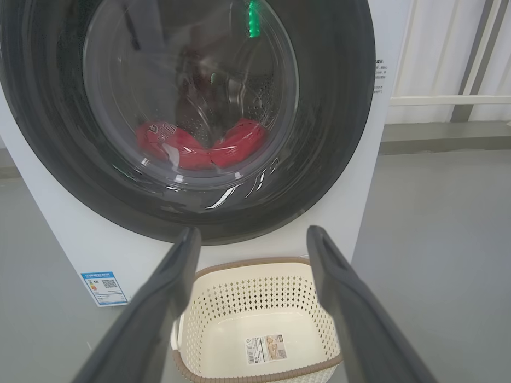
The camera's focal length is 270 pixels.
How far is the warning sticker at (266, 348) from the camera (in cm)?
51.9
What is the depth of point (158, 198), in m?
0.426
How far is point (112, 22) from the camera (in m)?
0.333
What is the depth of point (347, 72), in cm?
32.9
